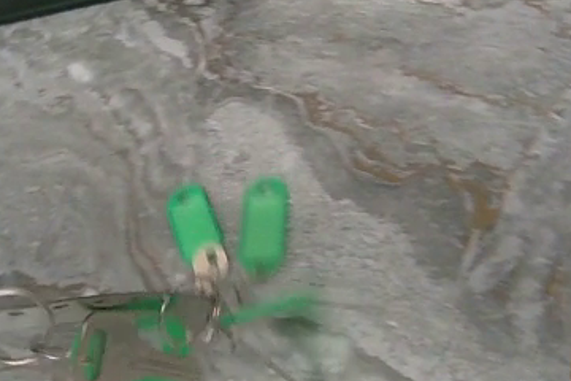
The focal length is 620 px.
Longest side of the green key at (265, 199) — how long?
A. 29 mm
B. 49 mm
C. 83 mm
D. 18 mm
B
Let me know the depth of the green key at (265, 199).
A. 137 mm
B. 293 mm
B
